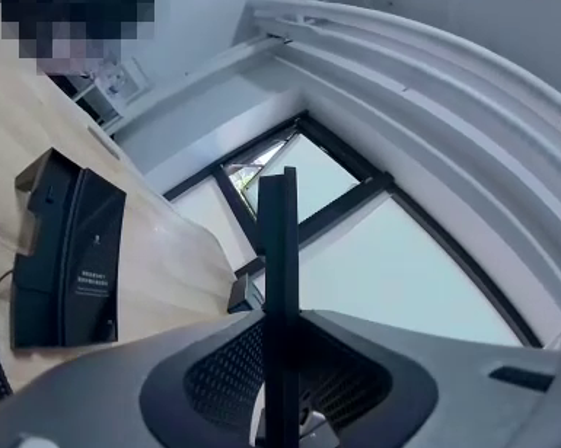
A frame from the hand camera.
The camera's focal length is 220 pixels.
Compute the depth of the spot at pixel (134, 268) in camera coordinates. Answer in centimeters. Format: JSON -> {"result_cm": 36.3}
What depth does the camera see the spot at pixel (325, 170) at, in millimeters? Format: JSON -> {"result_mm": 1629}
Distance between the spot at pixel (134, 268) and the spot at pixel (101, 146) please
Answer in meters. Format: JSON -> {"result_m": 0.334}
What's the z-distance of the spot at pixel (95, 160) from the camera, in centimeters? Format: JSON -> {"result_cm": 39.2}
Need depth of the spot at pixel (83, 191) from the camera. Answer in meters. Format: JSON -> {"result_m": 0.201}
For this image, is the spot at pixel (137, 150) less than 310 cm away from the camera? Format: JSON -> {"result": true}
